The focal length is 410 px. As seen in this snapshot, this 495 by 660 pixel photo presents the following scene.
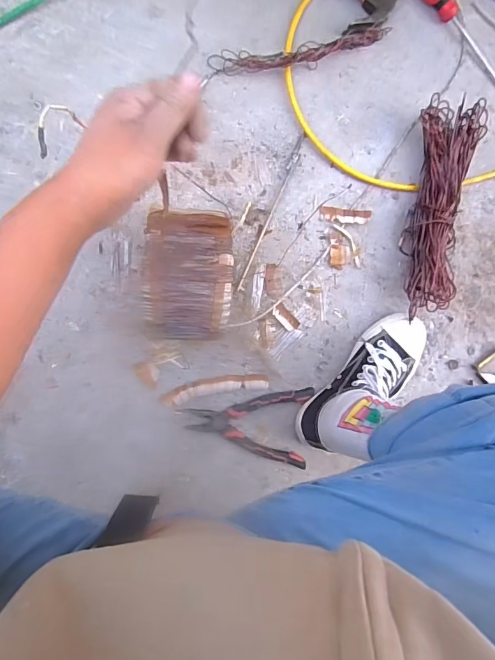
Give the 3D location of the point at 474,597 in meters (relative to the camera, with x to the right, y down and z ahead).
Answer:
(0.153, 0.180, 0.274)

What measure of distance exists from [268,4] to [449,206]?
39.0 cm

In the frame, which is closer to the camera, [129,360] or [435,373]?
[129,360]

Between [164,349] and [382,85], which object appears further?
[382,85]

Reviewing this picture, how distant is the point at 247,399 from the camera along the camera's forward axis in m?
0.616

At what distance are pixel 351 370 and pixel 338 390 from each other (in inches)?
1.42

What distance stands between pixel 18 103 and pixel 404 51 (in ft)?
1.854

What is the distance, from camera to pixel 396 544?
12.44 inches

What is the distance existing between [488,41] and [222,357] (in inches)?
25.10

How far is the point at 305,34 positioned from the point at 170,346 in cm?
48.8

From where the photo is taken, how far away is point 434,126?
0.593m

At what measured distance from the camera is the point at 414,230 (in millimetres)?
613

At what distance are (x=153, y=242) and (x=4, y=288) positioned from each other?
20.9 cm

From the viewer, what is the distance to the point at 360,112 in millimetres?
615

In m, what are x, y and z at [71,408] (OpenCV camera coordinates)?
(-0.260, 0.116, 0.599)

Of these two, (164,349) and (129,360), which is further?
(129,360)

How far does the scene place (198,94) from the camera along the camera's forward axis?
0.281 m

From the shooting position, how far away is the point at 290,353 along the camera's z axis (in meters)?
0.628

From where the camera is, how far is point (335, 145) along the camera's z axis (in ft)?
2.015

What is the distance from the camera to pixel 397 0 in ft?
1.977

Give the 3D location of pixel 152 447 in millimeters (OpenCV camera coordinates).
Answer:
(-143, 177, 615)
